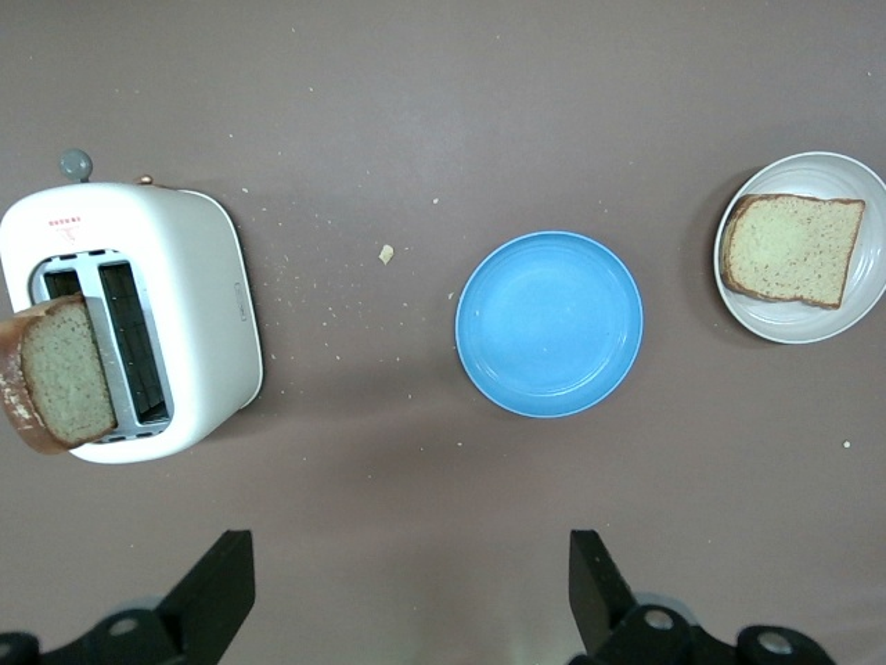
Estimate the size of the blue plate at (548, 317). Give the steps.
Physical size ≈ 19.8 cm
Opposite edges: (456, 324), (641, 324)
Apparent size = 641 − 456 = 185 px
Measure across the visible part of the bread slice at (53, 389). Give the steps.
Physical size ≈ 10.2 cm
Opposite edges: (32, 307), (69, 448)
Apparent size = √((69 − 32)² + (448 − 307)²) = 146 px
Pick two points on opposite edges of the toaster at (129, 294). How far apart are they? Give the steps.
Physical size ≈ 21.4 cm
Opposite edges: (102, 184), (170, 454)
Apparent size = √((170 − 102)² + (454 − 184)²) = 278 px
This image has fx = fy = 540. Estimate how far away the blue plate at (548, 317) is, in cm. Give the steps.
Distance = focal length × physical size ÷ apparent size = 540 × 19.8 ÷ 185 = 57.8 cm
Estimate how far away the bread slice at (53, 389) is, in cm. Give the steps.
Distance = focal length × physical size ÷ apparent size = 540 × 10.2 ÷ 146 = 37.7 cm
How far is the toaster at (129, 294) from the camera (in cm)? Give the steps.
Distance = focal length × physical size ÷ apparent size = 540 × 21.4 ÷ 278 = 41.6 cm
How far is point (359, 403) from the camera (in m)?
0.595
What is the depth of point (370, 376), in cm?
59.0
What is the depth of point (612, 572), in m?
0.124
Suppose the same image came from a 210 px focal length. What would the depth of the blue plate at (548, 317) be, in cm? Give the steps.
Distance = focal length × physical size ÷ apparent size = 210 × 19.8 ÷ 185 = 22.5 cm
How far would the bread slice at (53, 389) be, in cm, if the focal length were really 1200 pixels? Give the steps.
Distance = focal length × physical size ÷ apparent size = 1200 × 10.2 ÷ 146 = 83.8 cm
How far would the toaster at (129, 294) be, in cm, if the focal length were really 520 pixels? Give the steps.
Distance = focal length × physical size ÷ apparent size = 520 × 21.4 ÷ 278 = 40.0 cm
